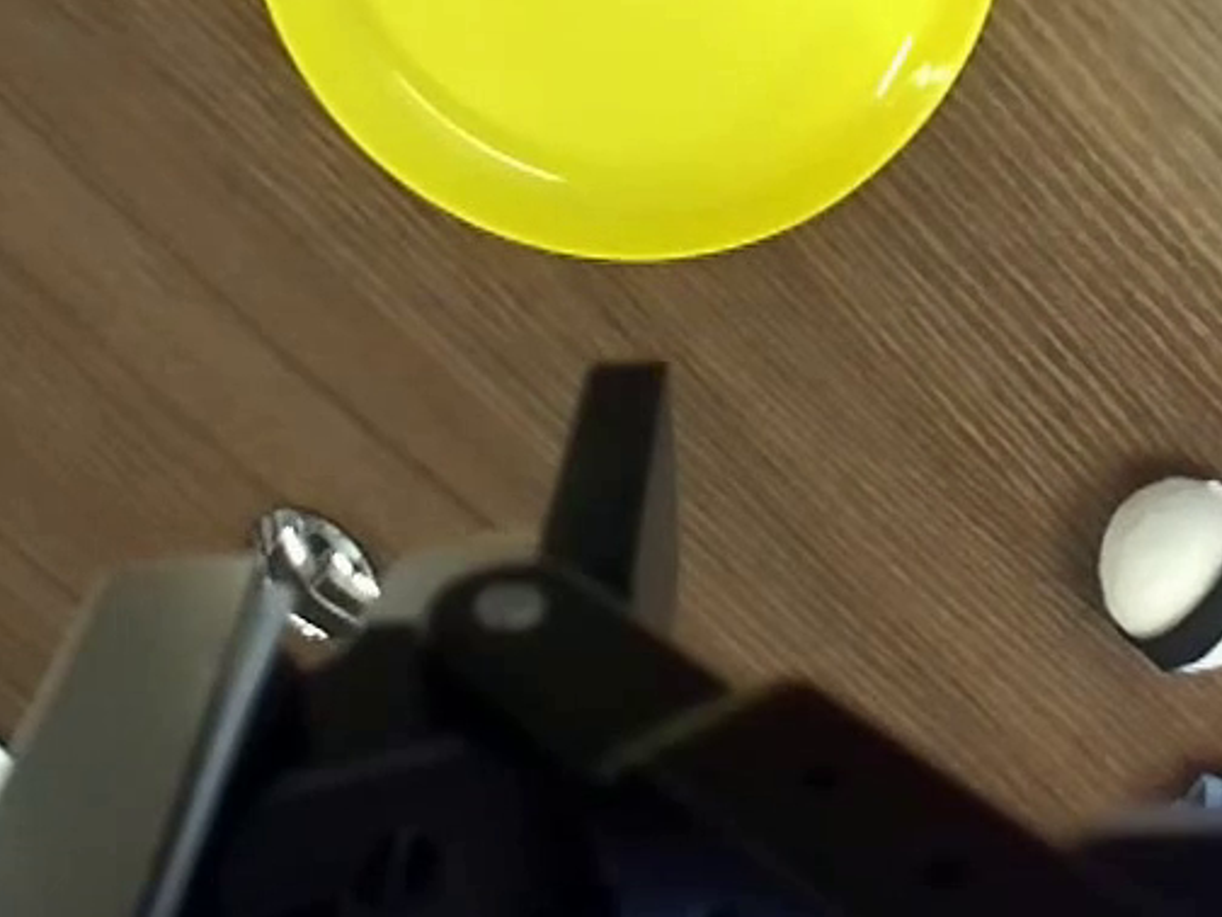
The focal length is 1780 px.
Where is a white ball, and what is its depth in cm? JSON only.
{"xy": [1179, 573], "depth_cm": 45.1}
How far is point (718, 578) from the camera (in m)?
0.49
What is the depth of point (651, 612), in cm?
13.1
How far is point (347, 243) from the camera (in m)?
0.47
